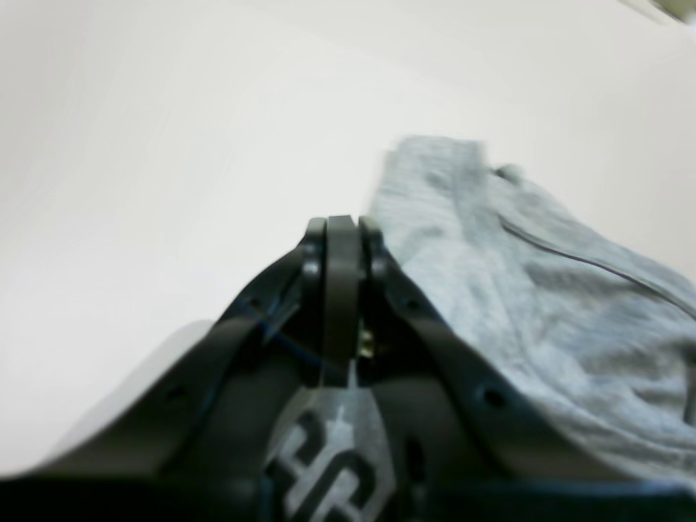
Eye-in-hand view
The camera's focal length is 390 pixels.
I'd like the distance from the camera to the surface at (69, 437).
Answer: Approx. 0.123 m.
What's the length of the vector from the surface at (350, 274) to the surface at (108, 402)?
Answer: Approx. 0.096 m.
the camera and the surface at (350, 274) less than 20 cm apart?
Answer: Yes.
